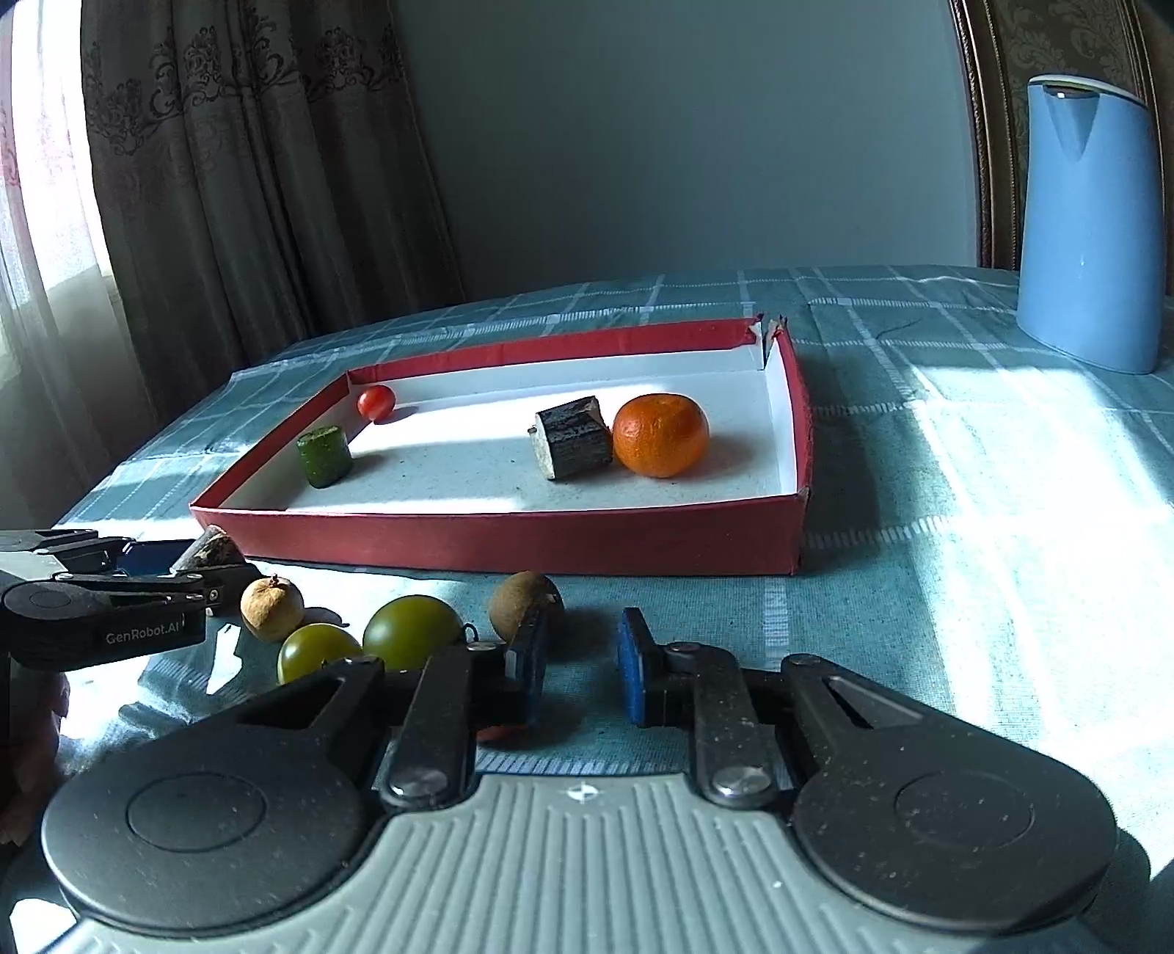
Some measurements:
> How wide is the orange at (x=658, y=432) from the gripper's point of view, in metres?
0.04 metres
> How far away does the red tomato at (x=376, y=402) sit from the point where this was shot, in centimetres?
Looks like 37 centimetres.
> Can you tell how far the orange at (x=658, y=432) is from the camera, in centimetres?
24 centimetres or so.
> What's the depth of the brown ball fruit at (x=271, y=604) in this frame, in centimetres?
Roughly 20 centimetres from the viewpoint.
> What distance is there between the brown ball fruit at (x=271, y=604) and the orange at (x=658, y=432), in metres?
Looks like 0.18 metres.
